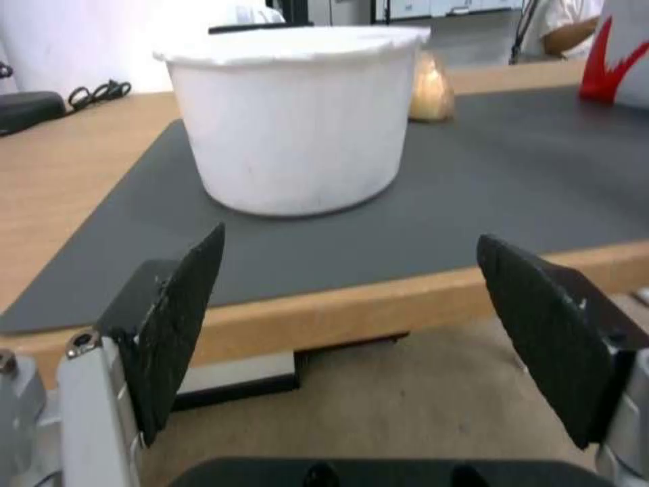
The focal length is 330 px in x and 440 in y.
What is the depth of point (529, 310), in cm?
9.8
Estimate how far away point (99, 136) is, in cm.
46.9
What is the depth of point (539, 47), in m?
1.930
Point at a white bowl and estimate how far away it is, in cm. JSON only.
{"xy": [294, 112], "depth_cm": 20.7}
